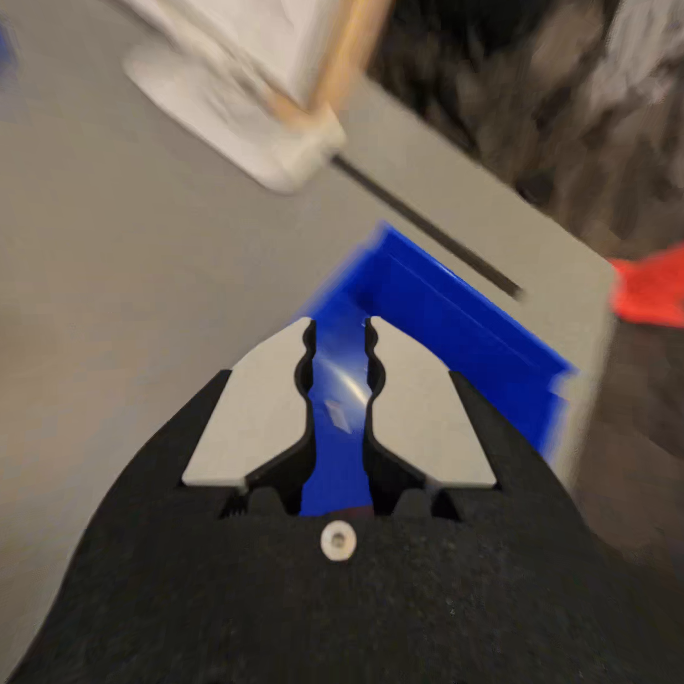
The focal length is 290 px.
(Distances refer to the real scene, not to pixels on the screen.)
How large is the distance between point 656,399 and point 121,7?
82.12 inches

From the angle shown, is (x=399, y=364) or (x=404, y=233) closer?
(x=399, y=364)

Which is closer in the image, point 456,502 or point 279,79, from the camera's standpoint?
point 456,502

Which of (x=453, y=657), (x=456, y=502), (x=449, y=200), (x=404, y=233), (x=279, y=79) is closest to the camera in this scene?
(x=453, y=657)

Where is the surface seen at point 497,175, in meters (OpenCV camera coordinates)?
(0.840, -0.899, 1.546)

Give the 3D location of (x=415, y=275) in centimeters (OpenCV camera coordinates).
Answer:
(7.2, -6.5, 28.3)

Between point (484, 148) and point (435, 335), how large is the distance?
178.3 cm

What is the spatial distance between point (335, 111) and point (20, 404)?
1.684 feet

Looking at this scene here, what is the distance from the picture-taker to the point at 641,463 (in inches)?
46.59

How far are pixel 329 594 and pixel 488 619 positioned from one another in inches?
0.90

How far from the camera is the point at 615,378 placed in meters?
1.30

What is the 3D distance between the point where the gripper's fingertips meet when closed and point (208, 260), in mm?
249

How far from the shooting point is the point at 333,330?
0.33 meters

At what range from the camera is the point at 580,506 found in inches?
42.22

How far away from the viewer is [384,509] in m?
0.28

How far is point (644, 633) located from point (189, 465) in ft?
4.55

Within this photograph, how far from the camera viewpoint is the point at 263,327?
317 mm

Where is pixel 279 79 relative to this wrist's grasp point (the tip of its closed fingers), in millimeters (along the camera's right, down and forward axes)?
(-51, -206, 92)

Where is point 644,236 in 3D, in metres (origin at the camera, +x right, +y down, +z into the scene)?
(1.746, -0.609, 1.655)

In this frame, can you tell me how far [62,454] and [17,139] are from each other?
0.34 metres

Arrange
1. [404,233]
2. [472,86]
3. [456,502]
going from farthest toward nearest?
1. [472,86]
2. [404,233]
3. [456,502]

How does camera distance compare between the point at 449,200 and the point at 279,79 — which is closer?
the point at 279,79

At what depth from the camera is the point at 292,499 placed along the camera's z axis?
268 millimetres

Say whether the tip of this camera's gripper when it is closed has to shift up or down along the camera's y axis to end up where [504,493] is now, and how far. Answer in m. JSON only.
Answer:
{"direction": "down", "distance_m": 0.041}

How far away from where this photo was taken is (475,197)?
44.4 cm

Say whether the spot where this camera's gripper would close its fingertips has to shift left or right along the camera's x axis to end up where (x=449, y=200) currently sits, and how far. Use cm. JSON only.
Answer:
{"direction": "right", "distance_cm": 16.1}

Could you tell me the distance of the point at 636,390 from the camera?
51.30 inches
